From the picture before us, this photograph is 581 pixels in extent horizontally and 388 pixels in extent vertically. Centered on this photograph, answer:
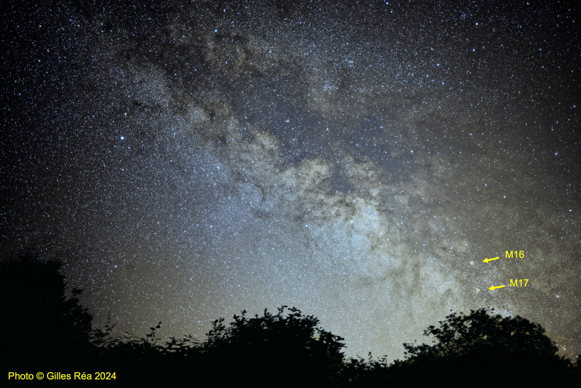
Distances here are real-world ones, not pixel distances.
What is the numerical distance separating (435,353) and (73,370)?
11350 millimetres

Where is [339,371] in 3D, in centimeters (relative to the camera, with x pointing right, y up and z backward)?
(179, -645, -909)

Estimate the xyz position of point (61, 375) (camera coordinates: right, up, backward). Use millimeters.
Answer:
(-5099, -4039, -5570)

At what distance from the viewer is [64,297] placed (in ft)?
37.1

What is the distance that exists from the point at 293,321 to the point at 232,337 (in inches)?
93.7

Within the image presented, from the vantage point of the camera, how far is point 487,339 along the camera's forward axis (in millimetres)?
8867

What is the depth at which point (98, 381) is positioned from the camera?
573cm

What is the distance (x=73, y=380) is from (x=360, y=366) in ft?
29.2

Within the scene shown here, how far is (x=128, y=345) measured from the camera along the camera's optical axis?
7.90 meters

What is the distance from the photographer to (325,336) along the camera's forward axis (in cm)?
978

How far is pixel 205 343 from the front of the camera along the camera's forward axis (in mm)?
8398

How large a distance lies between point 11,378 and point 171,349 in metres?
3.52

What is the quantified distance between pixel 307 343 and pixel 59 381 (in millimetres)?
6929

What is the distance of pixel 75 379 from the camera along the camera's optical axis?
5629 mm

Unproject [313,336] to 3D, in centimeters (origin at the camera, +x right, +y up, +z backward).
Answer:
(87, -544, -957)

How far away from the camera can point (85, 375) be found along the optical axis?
5.87 metres

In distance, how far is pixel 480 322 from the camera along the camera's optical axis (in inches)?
422
